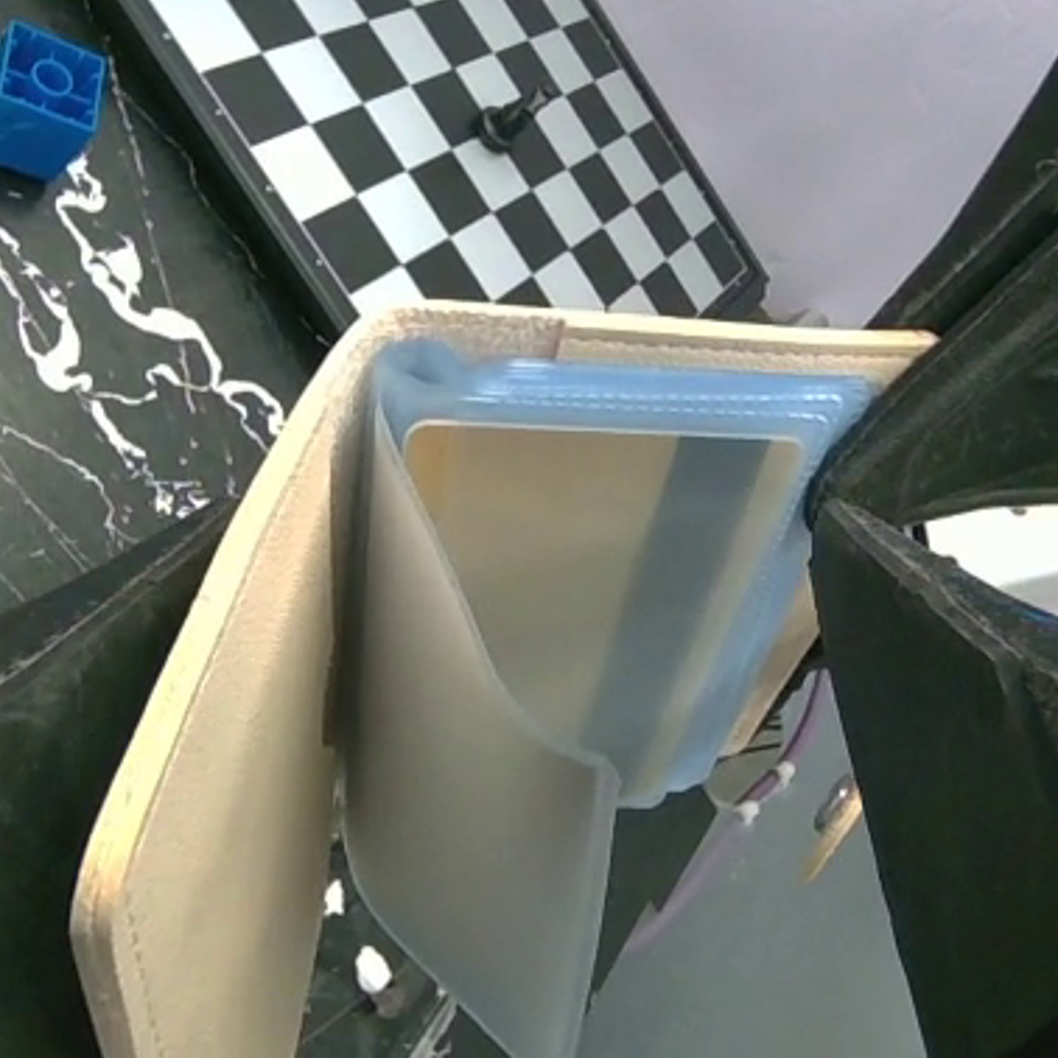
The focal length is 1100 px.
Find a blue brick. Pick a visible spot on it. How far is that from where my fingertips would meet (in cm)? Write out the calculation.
Where the fingertips would meet: at (536, 529), depth ≈ 14.9 cm
Blue brick: at (34, 93), depth ≈ 36.4 cm
Forward = object depth − fingertip depth = 36.4 − 14.9 = 21.5 cm
Right of the fingertips ≈ -17.1 cm
Down from the fingertips ≈ -11.9 cm
Straight-line distance = √(forward² + right² + down²) = √(21.5² + (-17.1)² + (-11.9)²) = 29.9 cm
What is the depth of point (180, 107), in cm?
43.0
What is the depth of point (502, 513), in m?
0.143
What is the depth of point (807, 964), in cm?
53.0
